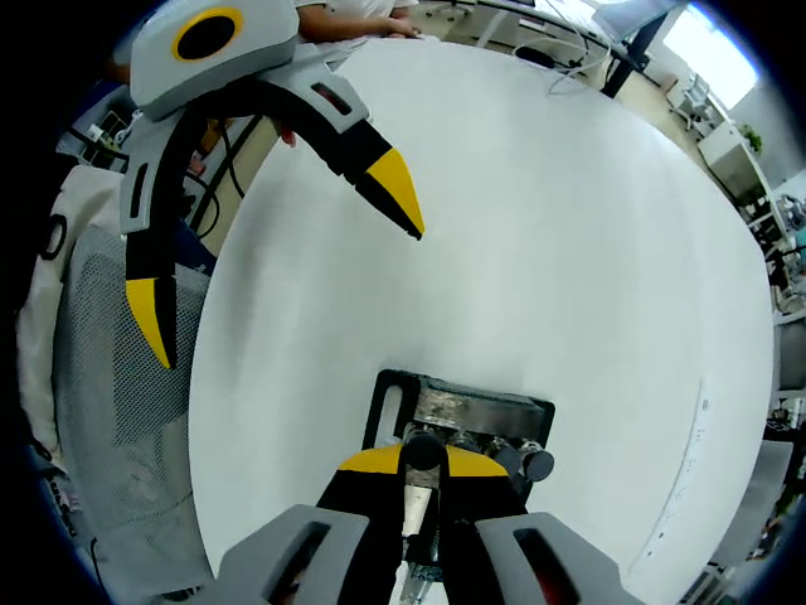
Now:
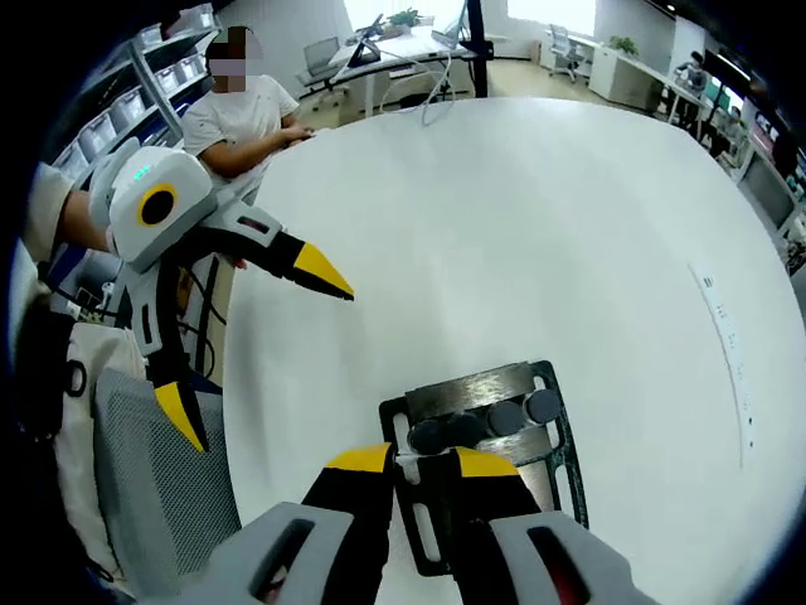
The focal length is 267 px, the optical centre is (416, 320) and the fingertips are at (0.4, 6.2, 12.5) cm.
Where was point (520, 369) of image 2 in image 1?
[535, 416]
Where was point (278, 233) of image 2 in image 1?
[361, 122]
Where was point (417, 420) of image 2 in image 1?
[419, 418]
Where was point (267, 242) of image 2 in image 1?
[342, 127]
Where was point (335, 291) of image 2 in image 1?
[403, 221]
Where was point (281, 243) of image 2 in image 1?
[360, 136]
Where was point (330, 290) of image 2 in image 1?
[398, 217]
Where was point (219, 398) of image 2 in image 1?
[206, 280]
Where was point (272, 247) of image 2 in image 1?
[346, 136]
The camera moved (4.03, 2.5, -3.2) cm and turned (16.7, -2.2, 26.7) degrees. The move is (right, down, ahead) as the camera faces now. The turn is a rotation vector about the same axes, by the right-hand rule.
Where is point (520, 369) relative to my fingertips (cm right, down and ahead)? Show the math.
In image 1: (535, 416)
Lens distortion: too large to triangulate
Depth by eye ~ 15.8 cm
Right of the camera ~ 6.6 cm
Down from the camera ~ 3.2 cm
From the fingertips = (right, down, depth) - fingertips = (6.6, 3.2, 15.8) - (0.4, 6.2, 12.5) = (6.2, -3.0, 3.3) cm
Would closing now pinch that exact spot? no
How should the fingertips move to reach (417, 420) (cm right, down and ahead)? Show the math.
In image 1: (419, 418)
Lens distortion: small
Corrected for the turn = (419, 418) rotated by (-16.7, 2.2, -26.7) degrees = (501, 500)
Parallax in x = 501 - 417 = 84 px
Pixels from centre = 501 - 416 = 85 px
Depth = (focal length * move right - pixels from centre * move ahead) / parallax = (267 * 4.03 - 85 * (-3.2)) / 84 = (1076.01 - (-272)) / 84 = 1348.01 / 84 = 16.0 cm
Right of the camera ~ 0.1 cm
Down from the camera ~ 6.3 cm
From the fingertips = (right, down, depth) - fingertips = (0.1, 6.3, 16.0) - (0.4, 6.2, 12.5) = (-0.3, 0.1, 3.5) cm
Would closing now pinch that exact spot? no
